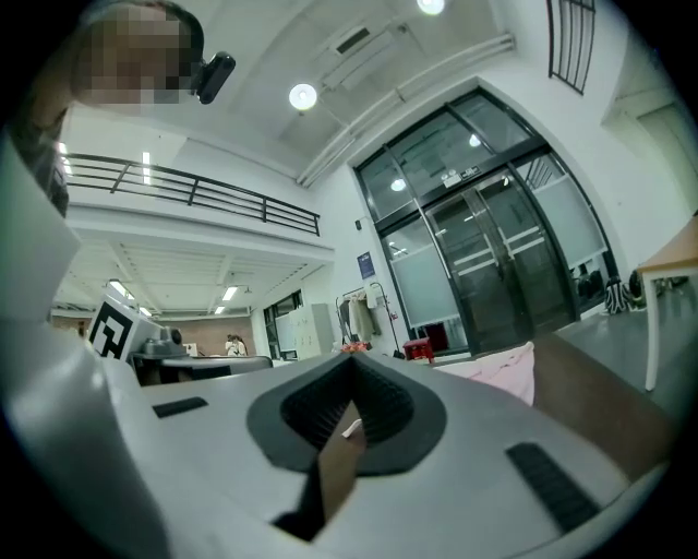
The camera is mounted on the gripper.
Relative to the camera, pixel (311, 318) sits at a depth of 322 centimetres.
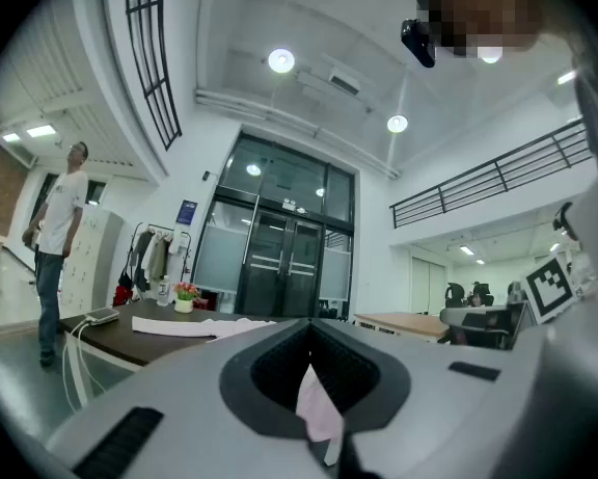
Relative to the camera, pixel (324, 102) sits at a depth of 311 centimetres.
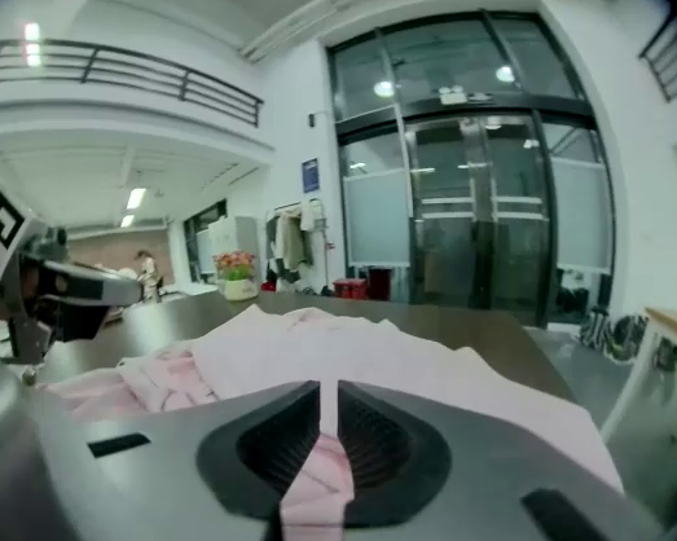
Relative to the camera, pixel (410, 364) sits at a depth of 25 centimetres.
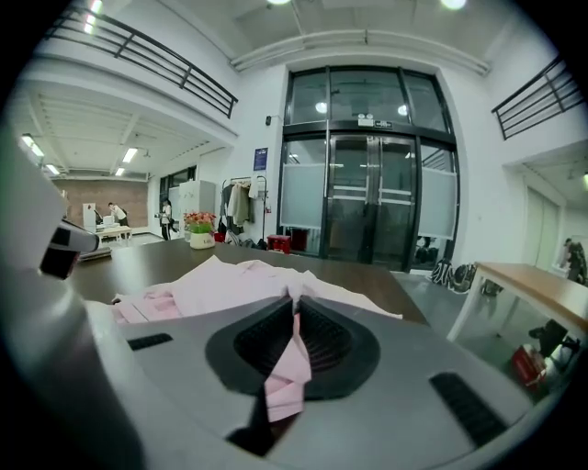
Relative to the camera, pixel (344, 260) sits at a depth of 245 centimetres.
